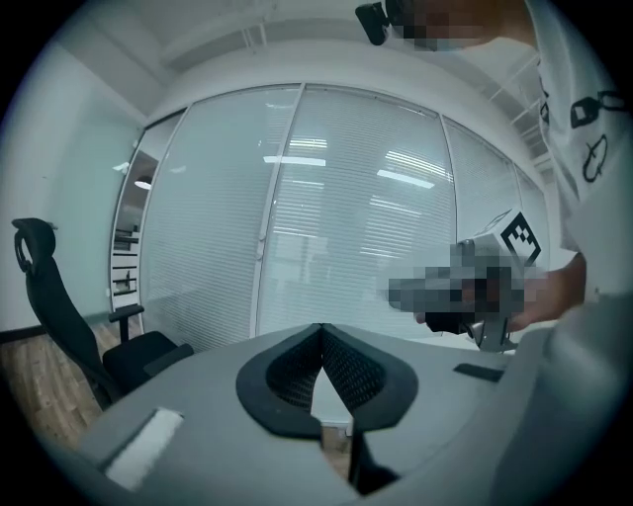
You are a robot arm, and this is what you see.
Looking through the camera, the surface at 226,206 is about 74.2cm away.
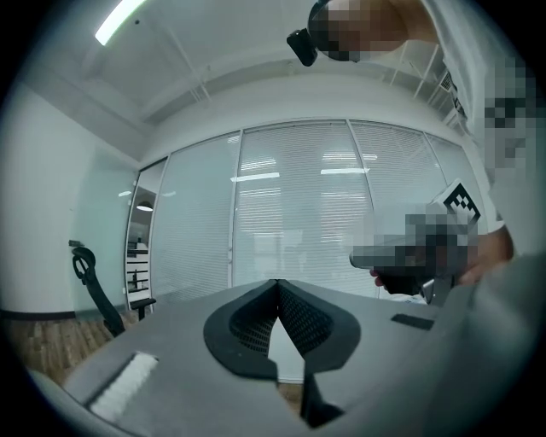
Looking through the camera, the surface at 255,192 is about 102.6cm away.
